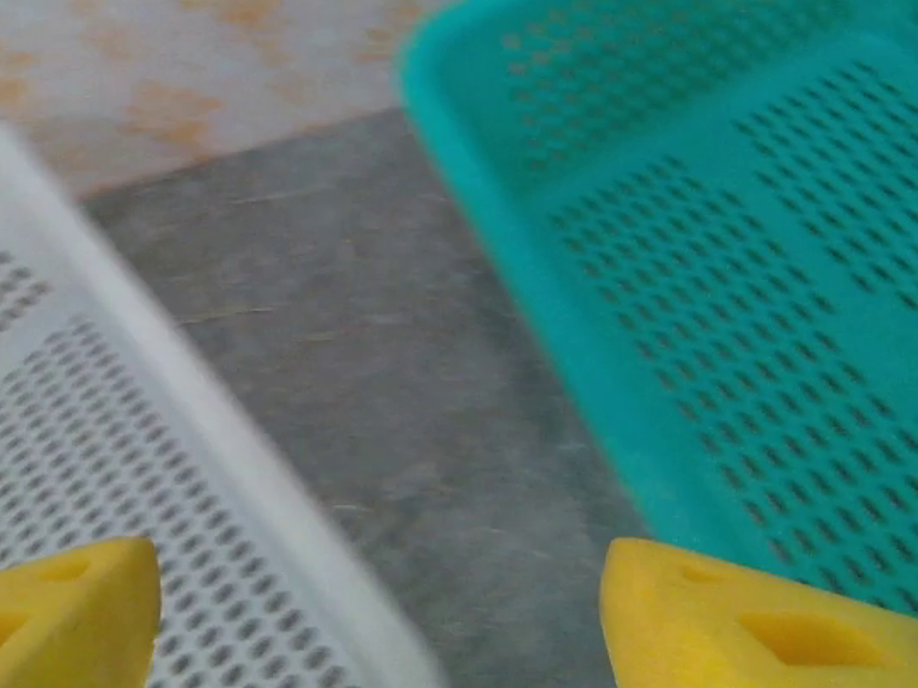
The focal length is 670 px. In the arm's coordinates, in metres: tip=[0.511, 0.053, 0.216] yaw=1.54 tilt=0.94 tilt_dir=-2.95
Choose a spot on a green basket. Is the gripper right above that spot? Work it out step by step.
Green basket: at (714, 256)
Where the gripper would land: (523, 616)
Offset right in the image ≈ 0.098 m
Offset up in the image ≈ 0.146 m
Image right, in the arm's axes = (cos(yaw), sin(yaw)) = (cos(1.54), sin(1.54)) = (0.031, 1.000)
Image up, in the arm's axes = (-sin(yaw), cos(yaw)) = (-1.000, 0.031)
Move = offset right × image right + offset up × image up = 0.098 × (0.031, 1.000) + 0.146 × (-1.000, 0.031) = (-0.143, 0.103) m
New position = tip + move = (0.511, 0.053) + (-0.143, 0.103) = (0.368, 0.156) m
Length of the move = √((-0.143)² + 0.103²) = 0.176 m
Lined up (within 0.02 m)? 0.176 ≥ 0.02, so no
